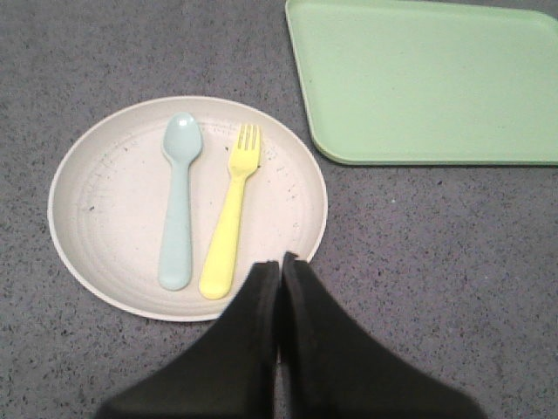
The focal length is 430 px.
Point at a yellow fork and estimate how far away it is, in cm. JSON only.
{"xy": [215, 281], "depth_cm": 29.5}
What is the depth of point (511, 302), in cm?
32.5
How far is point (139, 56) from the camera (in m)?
0.43
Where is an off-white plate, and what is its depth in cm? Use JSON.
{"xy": [109, 189], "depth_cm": 33.5}
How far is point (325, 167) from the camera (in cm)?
38.3
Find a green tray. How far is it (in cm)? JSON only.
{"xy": [410, 82], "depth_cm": 45.8}
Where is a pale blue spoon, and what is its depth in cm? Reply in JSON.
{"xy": [183, 135], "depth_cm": 36.3}
